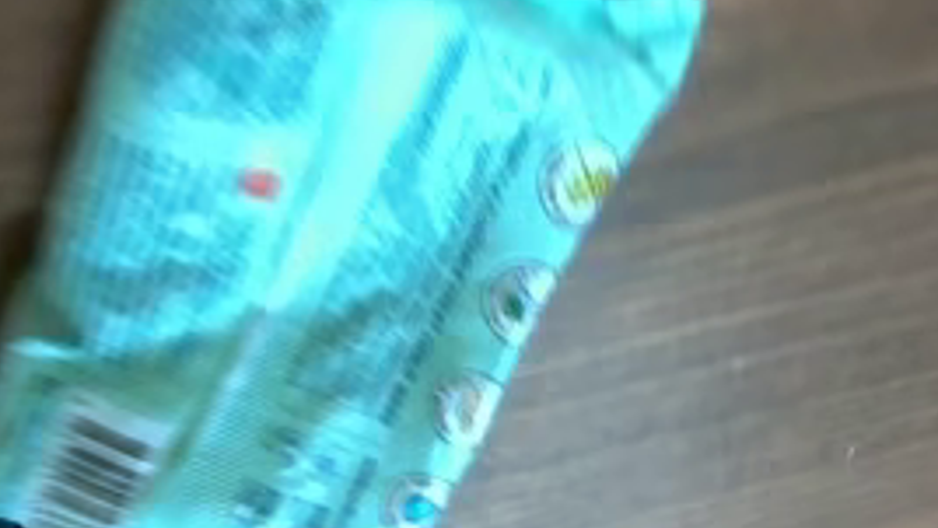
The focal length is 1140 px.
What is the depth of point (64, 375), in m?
0.167
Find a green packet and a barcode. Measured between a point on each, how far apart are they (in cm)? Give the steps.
Green packet: pixel (383, 89), depth ≈ 15.3 cm
Barcode: pixel (103, 463), depth ≈ 17.0 cm
Gap across the image ≈ 6.9 cm
Depth gap = 17.0 - 15.3 = 1.7 cm
Total distance = √(gap across the image² + depth gap²) = √(6.9² + 1.7²) = 7.1 cm
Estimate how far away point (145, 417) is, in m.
0.169
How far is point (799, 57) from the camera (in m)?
0.186
